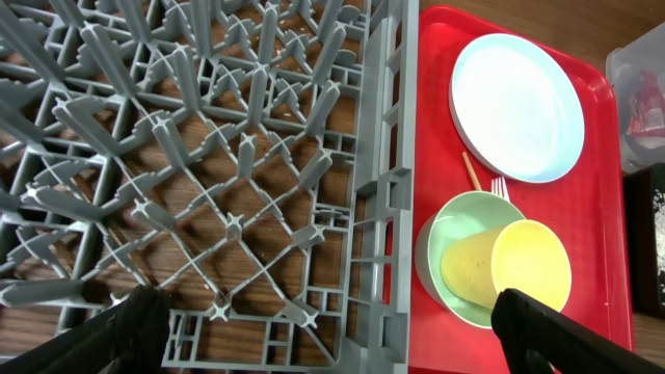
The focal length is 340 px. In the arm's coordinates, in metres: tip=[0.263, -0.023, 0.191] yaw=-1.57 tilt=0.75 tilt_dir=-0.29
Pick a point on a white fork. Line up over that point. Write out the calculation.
White fork: pixel (497, 185)
Spot straight below the gripper: (269, 285)
Error right in the image ≈ 0.241 m
Error up in the image ≈ 0.105 m
Image right, in the arm's axes = (cos(yaw), sin(yaw)) = (cos(-1.57), sin(-1.57)) = (0.001, -1.000)
Image up, in the arm's axes = (-sin(yaw), cos(yaw)) = (1.000, 0.001)
Move = error right × image right + error up × image up = 0.241 × (0.001, -1.000) + 0.105 × (1.000, 0.001) = (0.105, -0.241) m
Goal = tip + move = (0.263, -0.023) + (0.105, -0.241) = (0.368, -0.264) m
Length of the move = √(0.105² + (-0.241)²) = 0.263 m
Lined up before the move (within 0.02 m)? 0.263 ≥ 0.02, so no
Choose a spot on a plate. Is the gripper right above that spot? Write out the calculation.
Plate: pixel (515, 108)
Spot straight below the gripper: (269, 285)
Error right in the image ≈ 0.280 m
Error up in the image ≈ 0.204 m
Image right, in the arm's axes = (cos(yaw), sin(yaw)) = (cos(-1.57), sin(-1.57)) = (0.001, -1.000)
Image up, in the arm's axes = (-sin(yaw), cos(yaw)) = (1.000, 0.001)
Move = error right × image right + error up × image up = 0.280 × (0.001, -1.000) + 0.204 × (1.000, 0.001) = (0.204, -0.280) m
Goal = tip + move = (0.263, -0.023) + (0.204, -0.280) = (0.467, -0.303) m
Length of the move = √(0.204² + (-0.280)²) = 0.346 m
Lined up (within 0.02 m)? 0.346 ≥ 0.02, so no
